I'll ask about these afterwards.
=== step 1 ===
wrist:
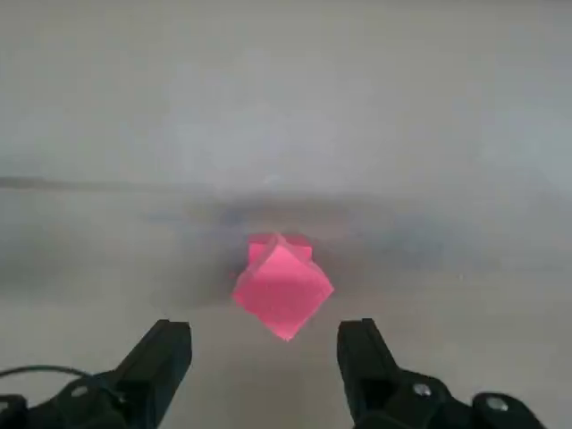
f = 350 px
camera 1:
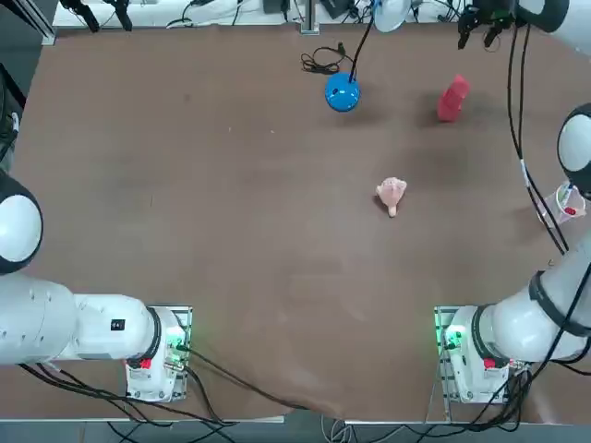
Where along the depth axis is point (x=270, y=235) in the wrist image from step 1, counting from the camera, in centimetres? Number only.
39.8
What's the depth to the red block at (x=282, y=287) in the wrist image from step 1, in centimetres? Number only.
28.1
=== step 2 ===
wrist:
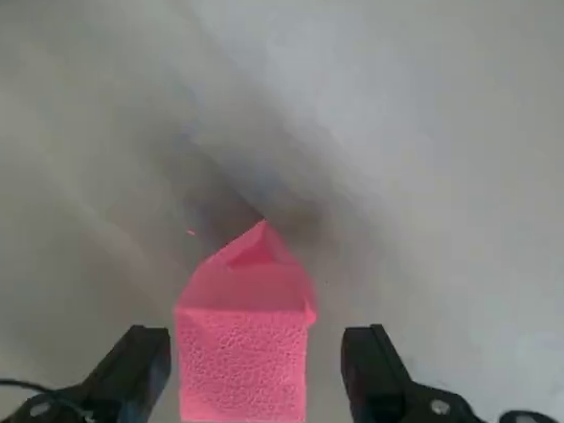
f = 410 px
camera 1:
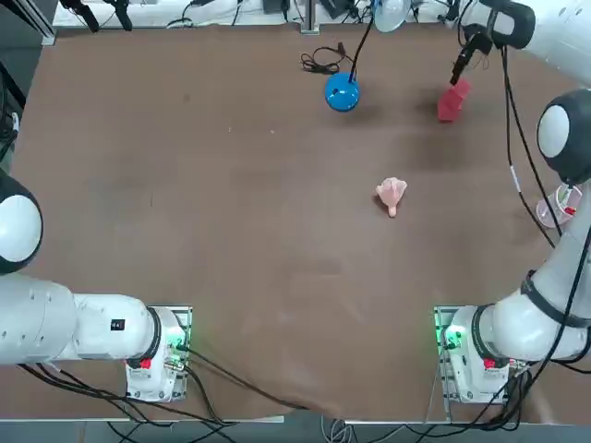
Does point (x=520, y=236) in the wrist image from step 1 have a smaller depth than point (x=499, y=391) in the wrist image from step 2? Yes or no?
No
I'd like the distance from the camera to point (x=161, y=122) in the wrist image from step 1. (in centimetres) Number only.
37.7
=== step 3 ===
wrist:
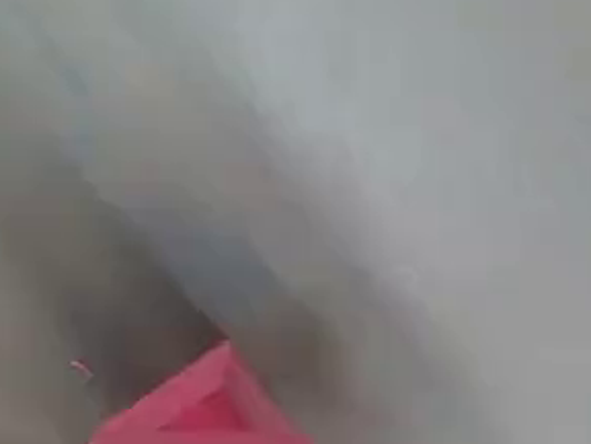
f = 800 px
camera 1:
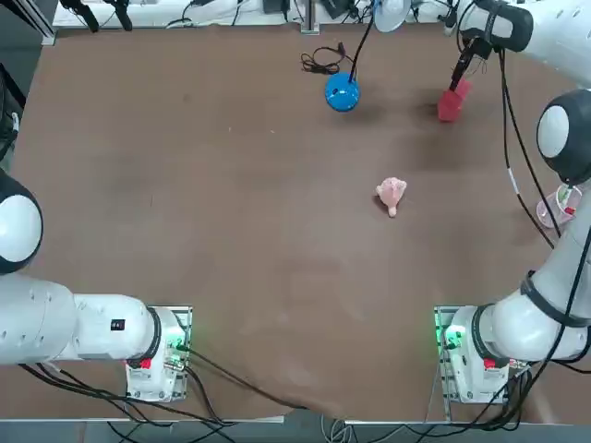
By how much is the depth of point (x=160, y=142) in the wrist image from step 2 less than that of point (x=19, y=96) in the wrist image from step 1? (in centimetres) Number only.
8.1
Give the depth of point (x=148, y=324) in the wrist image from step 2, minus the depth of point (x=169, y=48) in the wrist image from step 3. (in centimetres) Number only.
4.7
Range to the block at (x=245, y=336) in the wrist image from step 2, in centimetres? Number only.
18.2
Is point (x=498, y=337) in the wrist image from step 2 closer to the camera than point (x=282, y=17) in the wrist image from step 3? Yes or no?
No
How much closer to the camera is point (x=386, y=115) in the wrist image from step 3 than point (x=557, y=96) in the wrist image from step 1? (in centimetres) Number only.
12.3
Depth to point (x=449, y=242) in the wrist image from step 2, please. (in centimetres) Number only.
29.8
